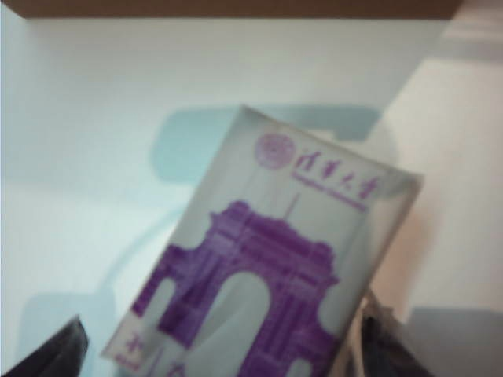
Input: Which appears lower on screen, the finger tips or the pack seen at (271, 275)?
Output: The finger tips
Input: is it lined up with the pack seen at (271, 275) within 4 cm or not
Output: Yep
